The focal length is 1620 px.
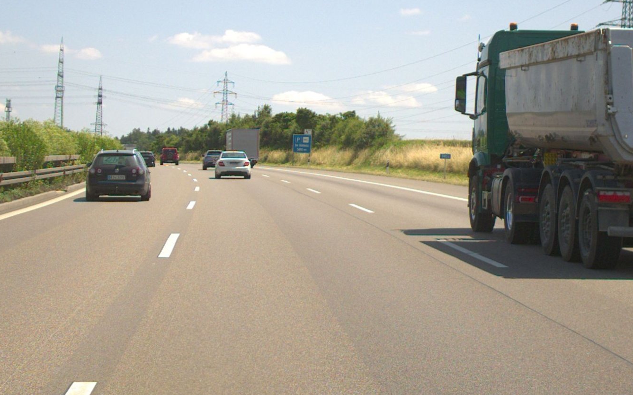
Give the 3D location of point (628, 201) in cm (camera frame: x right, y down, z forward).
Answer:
(371, 5, 1938)

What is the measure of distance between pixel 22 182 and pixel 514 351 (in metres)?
35.0

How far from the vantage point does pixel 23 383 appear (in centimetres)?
1021

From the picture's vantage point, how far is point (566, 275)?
19387mm

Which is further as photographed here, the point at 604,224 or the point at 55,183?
the point at 55,183

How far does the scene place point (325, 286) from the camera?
687 inches

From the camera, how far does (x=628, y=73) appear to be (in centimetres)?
1918

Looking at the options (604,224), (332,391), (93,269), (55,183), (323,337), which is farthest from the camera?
(55,183)

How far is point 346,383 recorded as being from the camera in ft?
34.5

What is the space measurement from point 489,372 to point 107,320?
430cm

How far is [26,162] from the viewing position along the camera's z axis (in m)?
46.1

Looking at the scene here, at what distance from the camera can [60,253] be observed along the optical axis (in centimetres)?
2213

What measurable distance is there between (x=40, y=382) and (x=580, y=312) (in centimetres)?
636

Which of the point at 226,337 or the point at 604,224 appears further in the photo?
the point at 604,224

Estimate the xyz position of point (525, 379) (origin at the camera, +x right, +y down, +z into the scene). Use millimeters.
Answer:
(1367, 1184, 10705)

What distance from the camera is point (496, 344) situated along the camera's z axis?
41.3ft

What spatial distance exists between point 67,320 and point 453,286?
5.23 metres

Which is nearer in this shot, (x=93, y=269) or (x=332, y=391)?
(x=332, y=391)

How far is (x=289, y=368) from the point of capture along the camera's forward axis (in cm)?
1116

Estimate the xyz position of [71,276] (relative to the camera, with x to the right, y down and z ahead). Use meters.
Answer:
(-2.78, 0.90, 18.35)

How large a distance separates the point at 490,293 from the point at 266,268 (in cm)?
380

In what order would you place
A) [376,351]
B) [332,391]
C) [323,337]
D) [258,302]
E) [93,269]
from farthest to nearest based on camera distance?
[93,269] → [258,302] → [323,337] → [376,351] → [332,391]

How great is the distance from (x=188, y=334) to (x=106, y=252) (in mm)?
9430
